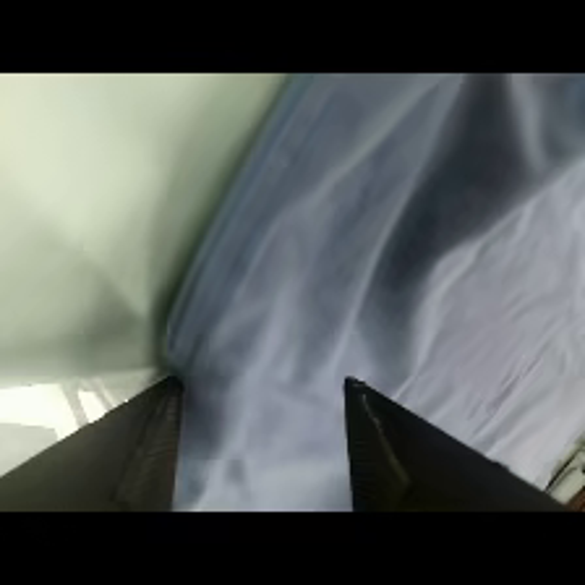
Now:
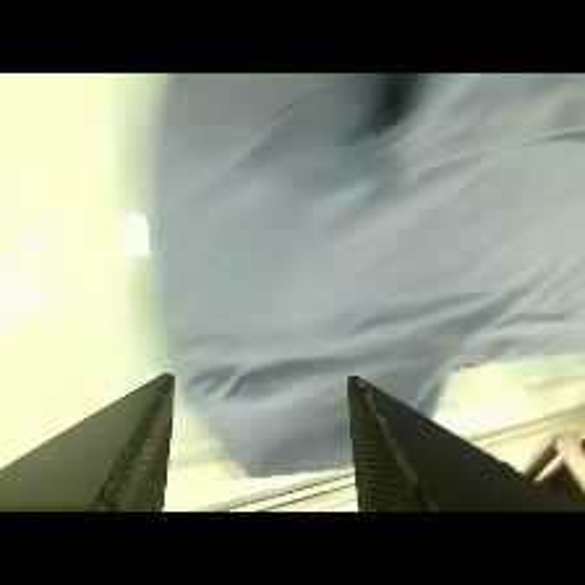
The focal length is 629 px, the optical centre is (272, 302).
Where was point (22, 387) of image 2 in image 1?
out of view
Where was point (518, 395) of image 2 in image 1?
out of view
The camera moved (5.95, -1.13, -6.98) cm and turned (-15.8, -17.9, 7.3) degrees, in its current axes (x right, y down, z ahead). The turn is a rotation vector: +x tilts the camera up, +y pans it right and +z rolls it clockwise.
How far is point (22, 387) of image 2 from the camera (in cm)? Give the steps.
In image 1: out of view, so can't triangulate
Depth by eye ≈ 24.9 cm
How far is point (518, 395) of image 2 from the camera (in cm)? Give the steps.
In image 1: out of view, so can't triangulate
Depth by eye ≈ 53.2 cm
